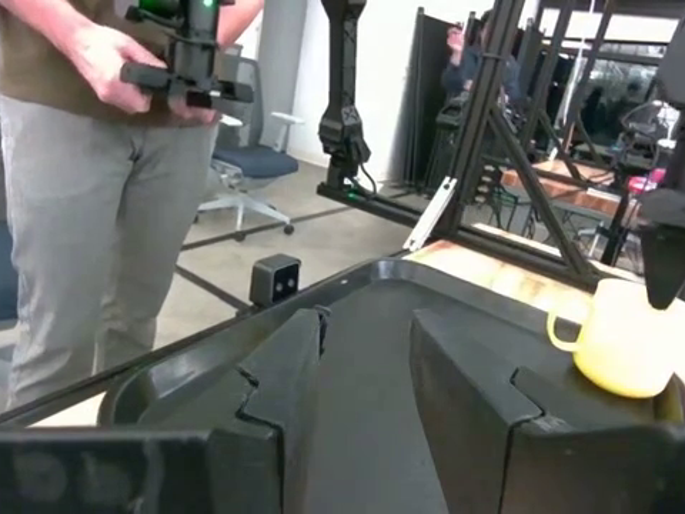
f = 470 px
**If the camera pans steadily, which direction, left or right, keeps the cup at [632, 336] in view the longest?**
right

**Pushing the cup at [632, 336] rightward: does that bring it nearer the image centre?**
no

